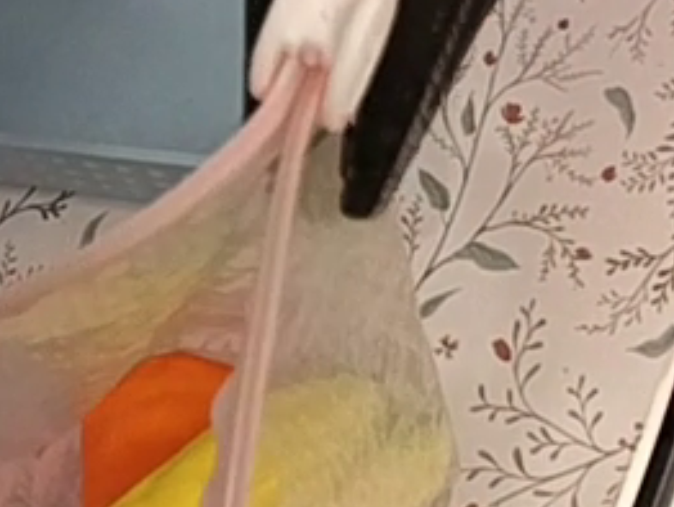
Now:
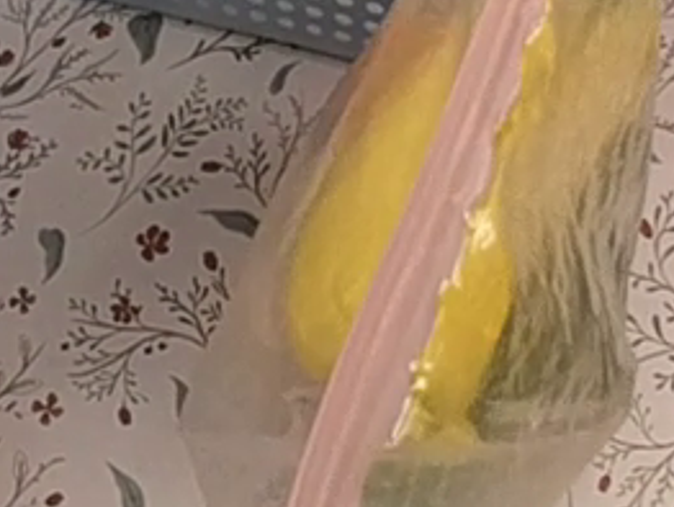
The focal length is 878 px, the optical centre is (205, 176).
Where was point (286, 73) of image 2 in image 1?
[95, 226]
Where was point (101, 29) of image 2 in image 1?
out of view
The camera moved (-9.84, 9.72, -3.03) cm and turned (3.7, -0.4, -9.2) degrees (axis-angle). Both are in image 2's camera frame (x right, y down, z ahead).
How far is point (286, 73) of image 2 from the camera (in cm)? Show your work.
Same point in image 1: (95, 226)
Lens distortion: small
Corrected for the turn = (95, 226) rotated by (-3.7, 0.4, 9.2) degrees = (89, 265)
Disparity in x = 89 - 286 = -197 px
Pixels from centre = 89 - 205 = -116 px
Depth = (focal length * move right - pixels from centre * move ahead) / disparity = (878 * (-9.84) - (-116) * (-3.03)) / (-197) = (-8639.52 - 351.48) / (-197) = -8991 / (-197) = 45.6 cm
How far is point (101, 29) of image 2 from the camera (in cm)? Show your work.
Same point in image 1: out of view, so can't triangulate
Depth ≈ 47.5 cm
